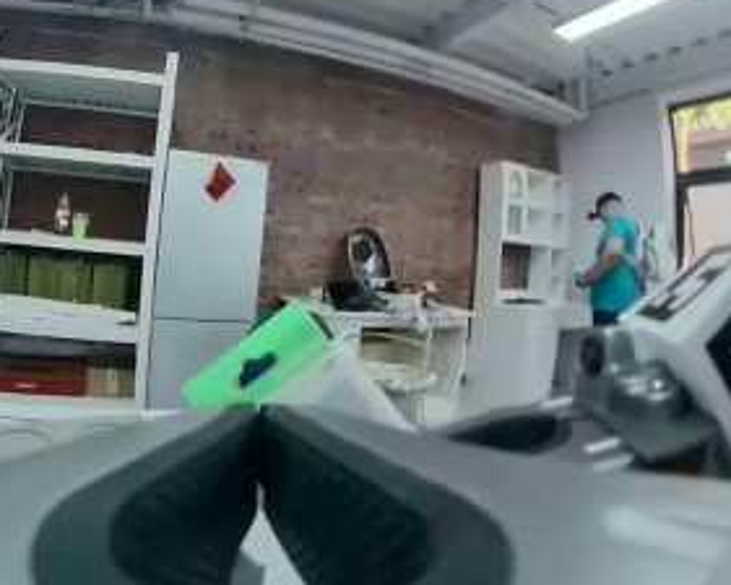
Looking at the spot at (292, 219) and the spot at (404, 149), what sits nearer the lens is the spot at (292, 219).
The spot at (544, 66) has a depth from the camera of 3.32 m.
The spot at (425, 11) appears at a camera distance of 2.52 m.
